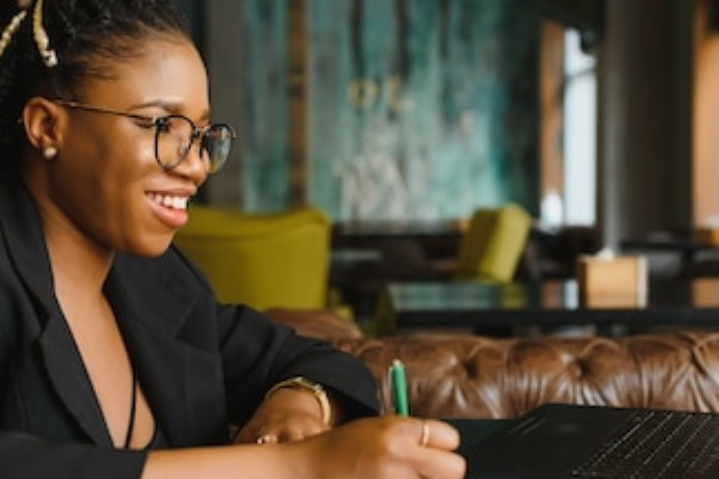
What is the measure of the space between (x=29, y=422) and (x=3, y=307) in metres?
0.11

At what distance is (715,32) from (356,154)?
5201 mm

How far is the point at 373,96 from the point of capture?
12.3m

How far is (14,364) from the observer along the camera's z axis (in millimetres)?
1228

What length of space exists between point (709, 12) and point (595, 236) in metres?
1.57

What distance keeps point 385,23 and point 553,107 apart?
1733mm

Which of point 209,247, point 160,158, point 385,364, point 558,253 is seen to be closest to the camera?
point 160,158

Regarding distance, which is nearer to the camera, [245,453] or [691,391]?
[245,453]

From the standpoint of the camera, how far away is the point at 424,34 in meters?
12.3

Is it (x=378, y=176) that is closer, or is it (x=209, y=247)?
(x=209, y=247)

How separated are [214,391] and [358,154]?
10810 millimetres

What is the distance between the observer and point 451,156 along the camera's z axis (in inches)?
484

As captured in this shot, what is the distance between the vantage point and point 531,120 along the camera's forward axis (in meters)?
12.3

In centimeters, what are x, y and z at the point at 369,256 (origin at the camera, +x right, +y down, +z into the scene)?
(5, 9, 719)

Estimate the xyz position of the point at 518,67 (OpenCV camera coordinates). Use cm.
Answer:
(146, -158, 1230)

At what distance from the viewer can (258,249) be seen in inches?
195

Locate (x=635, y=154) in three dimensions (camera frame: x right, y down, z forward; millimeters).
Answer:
(1678, -518, 8115)

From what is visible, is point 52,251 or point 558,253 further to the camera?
point 558,253

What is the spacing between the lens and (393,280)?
289 inches

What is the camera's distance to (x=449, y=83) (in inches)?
484

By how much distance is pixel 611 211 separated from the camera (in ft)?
26.7

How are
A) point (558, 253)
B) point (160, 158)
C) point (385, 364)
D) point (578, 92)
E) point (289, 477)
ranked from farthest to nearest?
point (578, 92) → point (558, 253) → point (385, 364) → point (160, 158) → point (289, 477)

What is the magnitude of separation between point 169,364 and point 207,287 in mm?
162
